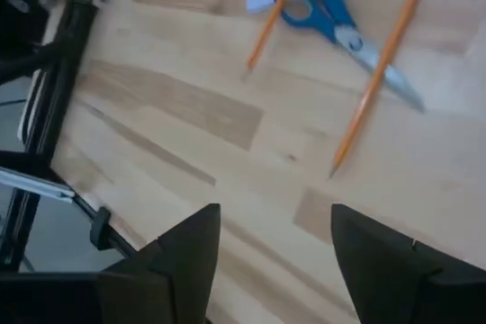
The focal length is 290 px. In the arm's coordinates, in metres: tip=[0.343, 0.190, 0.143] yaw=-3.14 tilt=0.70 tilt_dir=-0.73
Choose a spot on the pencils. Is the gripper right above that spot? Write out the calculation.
Pencils: pixel (369, 94)
Spot straight below the gripper: (363, 199)
Gap right in the picture ≈ 0.008 m
Gap up in the picture ≈ 0.089 m
Picture right, in the arm's axes = (cos(yaw), sin(yaw)) = (cos(-3.14), sin(-3.14)) = (-1.000, -0.002)
Picture up, in the arm's axes = (-sin(yaw), cos(yaw)) = (0.002, -1.000)
Move = gap right · picture right + gap up · picture up = 0.008 · (-1.000, -0.002) + 0.089 · (0.002, -1.000) = (-0.008, -0.089) m
Target = tip + move = (0.343, 0.190) + (-0.008, -0.089) = (0.335, 0.101) m
Length of the move = √((-0.008)² + (-0.089)²) = 0.089 m
Lined up (within 0.02 m)? 0.089 ≥ 0.02, so no
